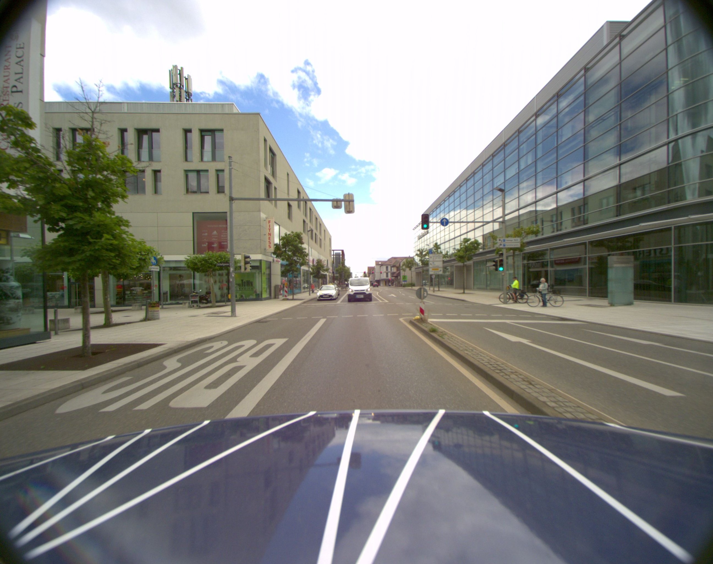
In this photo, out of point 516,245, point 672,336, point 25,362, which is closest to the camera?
point 25,362

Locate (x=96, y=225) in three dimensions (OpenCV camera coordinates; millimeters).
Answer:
(-5021, -1133, 4816)

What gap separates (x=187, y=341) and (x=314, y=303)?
1354cm

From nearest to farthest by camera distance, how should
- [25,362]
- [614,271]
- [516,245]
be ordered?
[25,362] → [614,271] → [516,245]

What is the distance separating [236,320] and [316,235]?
1653 inches

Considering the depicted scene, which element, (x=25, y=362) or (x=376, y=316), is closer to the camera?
(x=25, y=362)

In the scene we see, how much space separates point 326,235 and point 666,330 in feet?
206

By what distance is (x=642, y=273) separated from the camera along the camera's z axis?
3648 cm

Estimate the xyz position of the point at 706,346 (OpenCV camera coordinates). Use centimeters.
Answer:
(897, 158, 644)

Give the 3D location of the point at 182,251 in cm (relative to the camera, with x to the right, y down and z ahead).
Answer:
(-1518, -289, 2168)

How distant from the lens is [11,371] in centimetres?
491

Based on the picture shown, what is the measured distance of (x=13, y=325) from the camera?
6435 mm

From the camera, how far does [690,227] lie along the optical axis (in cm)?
1269

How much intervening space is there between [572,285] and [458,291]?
39.7 feet

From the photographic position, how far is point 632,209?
1468 inches

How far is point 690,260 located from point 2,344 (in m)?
26.4

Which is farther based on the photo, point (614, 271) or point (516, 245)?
point (516, 245)

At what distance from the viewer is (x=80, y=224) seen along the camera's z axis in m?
4.94

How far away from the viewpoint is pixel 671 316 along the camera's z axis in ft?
34.4

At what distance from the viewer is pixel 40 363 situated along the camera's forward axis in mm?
5431

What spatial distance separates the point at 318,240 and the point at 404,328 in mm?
46923

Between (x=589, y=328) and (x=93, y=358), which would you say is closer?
(x=93, y=358)

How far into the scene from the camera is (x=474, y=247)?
93.8 ft
